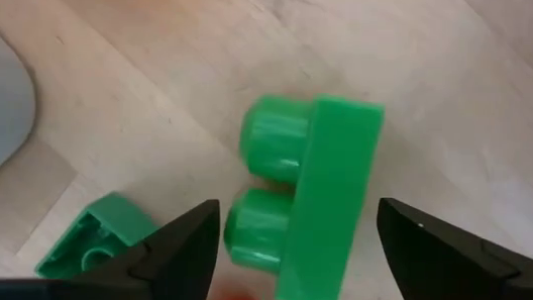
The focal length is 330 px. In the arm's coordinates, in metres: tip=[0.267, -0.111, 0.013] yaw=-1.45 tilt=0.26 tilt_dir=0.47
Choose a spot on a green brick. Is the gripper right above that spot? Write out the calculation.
Green brick: pixel (310, 214)
Spot straight below the gripper: (297, 211)
Gap right in the image ≈ 0.003 m
Gap up in the image ≈ 0.004 m
Image right, in the arm's axes = (cos(yaw), sin(yaw)) = (cos(-1.45), sin(-1.45)) = (0.121, -0.993)
Image up, in the arm's axes = (-sin(yaw), cos(yaw)) = (0.993, 0.121)
Move = gap right · image right + gap up · image up = 0.003 · (0.121, -0.993) + 0.004 · (0.993, 0.121) = (0.004, -0.002) m
New position = tip + move = (0.267, -0.111) + (0.004, -0.002) = (0.271, -0.113) m
Length of the move = √(0.004² + (-0.002)²) = 0.004 m
Lined up (within 0.02 m)? 0.004 < 0.02, so yes
